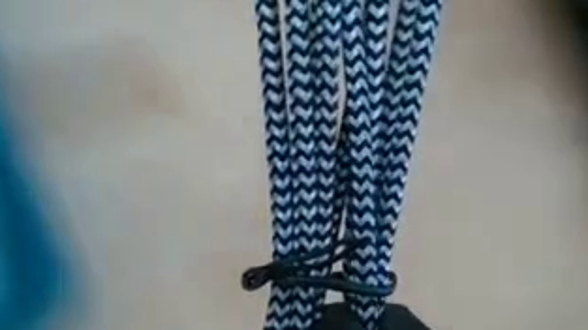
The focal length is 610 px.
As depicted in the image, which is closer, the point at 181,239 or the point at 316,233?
the point at 316,233

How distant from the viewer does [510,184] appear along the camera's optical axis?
359mm

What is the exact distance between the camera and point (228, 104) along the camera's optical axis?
305 millimetres

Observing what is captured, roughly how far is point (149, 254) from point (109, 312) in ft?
0.100

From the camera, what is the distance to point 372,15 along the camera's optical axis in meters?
0.101

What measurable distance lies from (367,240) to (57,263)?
0.194m

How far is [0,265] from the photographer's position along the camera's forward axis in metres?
0.244

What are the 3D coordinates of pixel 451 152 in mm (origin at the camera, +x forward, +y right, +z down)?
(349, 90, -6)

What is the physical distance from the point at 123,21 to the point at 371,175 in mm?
228

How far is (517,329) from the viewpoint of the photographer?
13.17 inches

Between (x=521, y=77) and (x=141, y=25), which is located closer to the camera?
(x=141, y=25)

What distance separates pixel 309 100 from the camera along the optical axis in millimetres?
101

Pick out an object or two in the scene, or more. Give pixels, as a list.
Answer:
- bundled black-and-white braided cable [333, 156]

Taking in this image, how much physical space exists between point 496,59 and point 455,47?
0.031 m

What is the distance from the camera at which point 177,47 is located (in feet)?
0.994

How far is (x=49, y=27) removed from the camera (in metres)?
0.283

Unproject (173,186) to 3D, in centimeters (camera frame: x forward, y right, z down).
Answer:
(28.4, -5.6, 1.1)

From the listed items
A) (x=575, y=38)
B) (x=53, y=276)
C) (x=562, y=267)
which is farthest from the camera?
(x=575, y=38)
